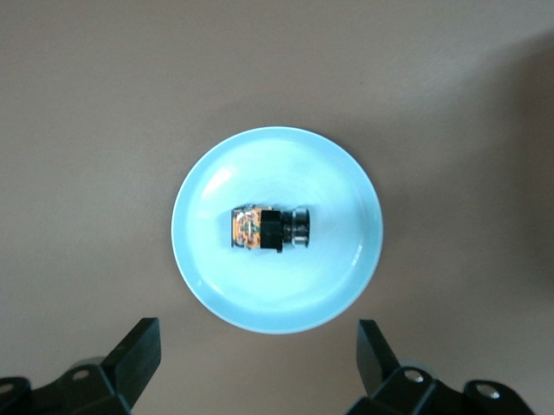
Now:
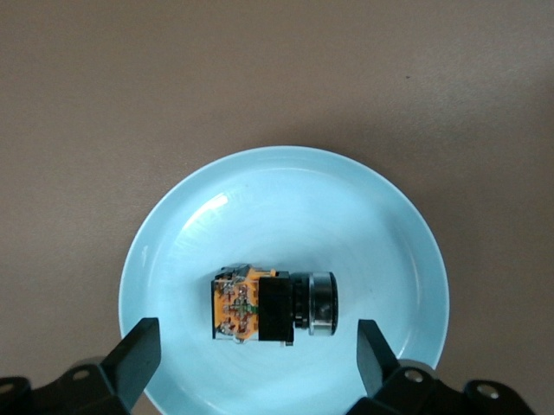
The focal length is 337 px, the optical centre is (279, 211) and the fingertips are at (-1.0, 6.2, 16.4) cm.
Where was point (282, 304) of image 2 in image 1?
[275, 226]
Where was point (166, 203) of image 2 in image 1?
[202, 163]
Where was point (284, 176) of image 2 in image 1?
[278, 147]
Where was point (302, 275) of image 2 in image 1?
[289, 210]
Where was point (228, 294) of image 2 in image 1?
[241, 219]
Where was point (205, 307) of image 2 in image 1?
[226, 230]
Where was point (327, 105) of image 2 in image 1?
[308, 101]
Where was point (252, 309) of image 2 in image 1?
[256, 228]
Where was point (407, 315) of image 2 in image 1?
[357, 240]
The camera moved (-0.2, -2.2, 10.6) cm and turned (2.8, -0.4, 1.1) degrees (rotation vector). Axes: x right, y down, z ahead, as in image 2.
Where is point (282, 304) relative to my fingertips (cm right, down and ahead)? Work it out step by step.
Match in image 1: (275, 226)
Lens distortion: small
Corrected for the turn = (275, 226) rotated by (-2.8, 0.4, -1.1) degrees = (278, 243)
Parallax in y = 243 - 304 = -61 px
Pixels from centre = 243 - 211 = 32 px
Depth = (focal length · move down - pixels from centre · move ahead) / parallax = (337 · (-2.2) - 32 · 10.6) / (-61) = (-741.4 - 339.2) / (-61) = -1080.6 / (-61) = 17.7 cm
Right of the camera = (x - centre x) · depth / focal length = (282 - 279) · 17.7 / 337 = 0.2 cm
Down from the camera = (y - centre y) · depth / focal length = (304 - 211) · 17.7 / 337 = 4.9 cm
Offset = (right, down, depth) - fingertips = (0.2, 4.9, 17.7) - (-1.0, 6.2, 16.4) = (1.2, -1.3, 1.3) cm
Is that point where the fingertips would close? maybe
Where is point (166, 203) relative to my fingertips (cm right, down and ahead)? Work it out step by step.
Match in image 1: (202, 163)
Lens distortion: small
Corrected for the turn = (202, 163) rotated by (-2.8, 0.4, -1.1) degrees = (204, 181)
Parallax in x = 204 - 166 = 38 px
Pixels from centre = 204 - 279 = -75 px
Depth = (focal length · move right - pixels from centre · move ahead) / parallax = (337 · (-0.2) - (-75) · 10.6) / 38 = (-67.4 - (-795)) / 38 = 727.6 / 38 = 19.1 cm
Right of the camera = (x - centre x) · depth / focal length = (166 - 279) · 19.1 / 337 = -6.4 cm
Down from the camera = (y - centre y) · depth / focal length = (203 - 211) · 19.1 / 337 = -0.5 cm
Offset = (right, down, depth) - fingertips = (-6.4, -0.5, 19.1) - (-1.0, 6.2, 16.4) = (-5.4, -6.7, 2.7) cm
Is that point where the fingertips would close? no
